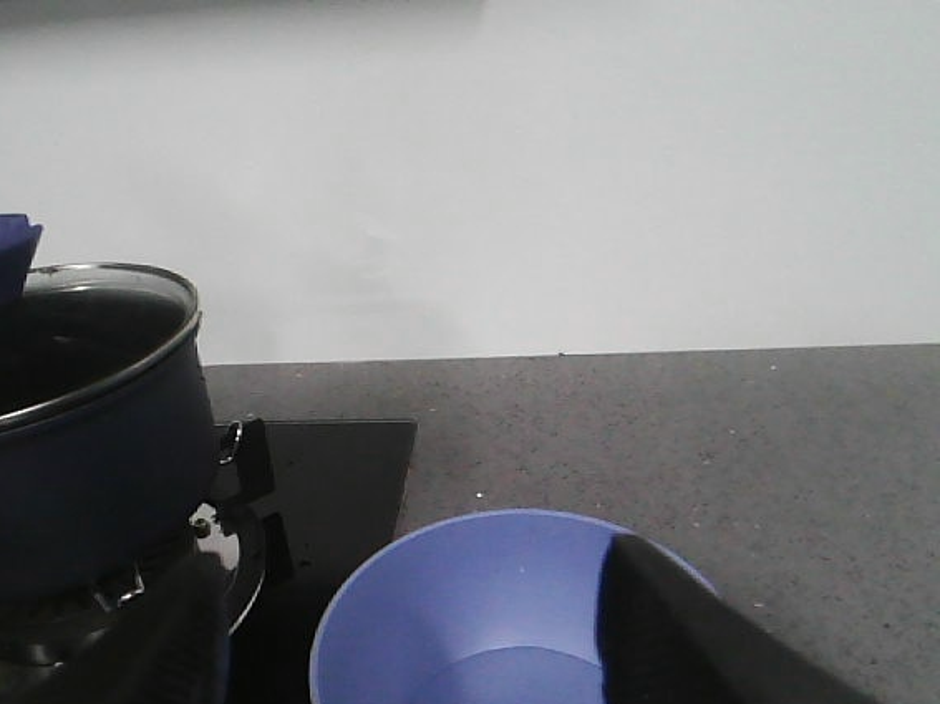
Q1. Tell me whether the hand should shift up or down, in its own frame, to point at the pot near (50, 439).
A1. Down.

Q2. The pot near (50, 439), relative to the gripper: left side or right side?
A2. Left.

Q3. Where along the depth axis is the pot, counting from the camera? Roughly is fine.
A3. 12 inches.

